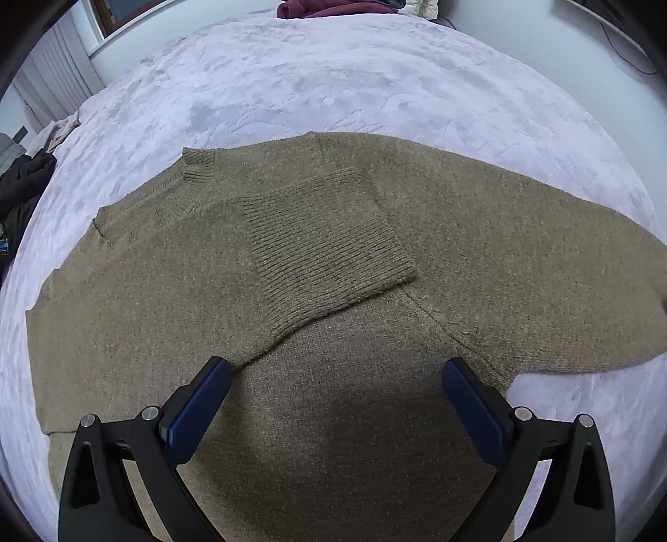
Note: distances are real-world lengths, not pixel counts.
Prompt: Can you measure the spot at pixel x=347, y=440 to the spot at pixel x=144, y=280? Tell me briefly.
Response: Straight line: 0.159 metres.

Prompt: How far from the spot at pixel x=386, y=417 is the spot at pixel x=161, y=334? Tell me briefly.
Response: Estimated: 0.132 metres.

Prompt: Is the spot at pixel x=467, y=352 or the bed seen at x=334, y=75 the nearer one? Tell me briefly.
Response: The nearer one is the spot at pixel x=467, y=352.

